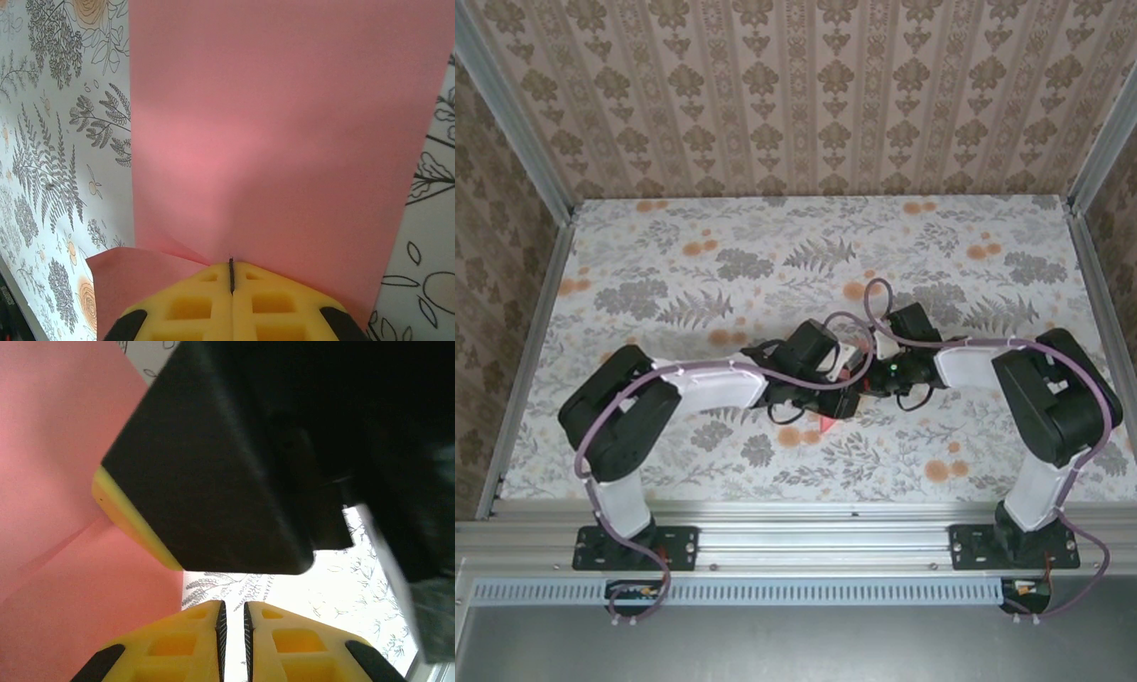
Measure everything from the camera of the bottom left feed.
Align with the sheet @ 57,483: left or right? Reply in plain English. The side of the gripper that the sheet @ 57,483 is on is the left.
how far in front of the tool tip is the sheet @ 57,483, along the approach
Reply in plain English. Along the gripper's pointing direction, the sheet @ 57,483 lies ahead of the fingertips by 0.7 inches.
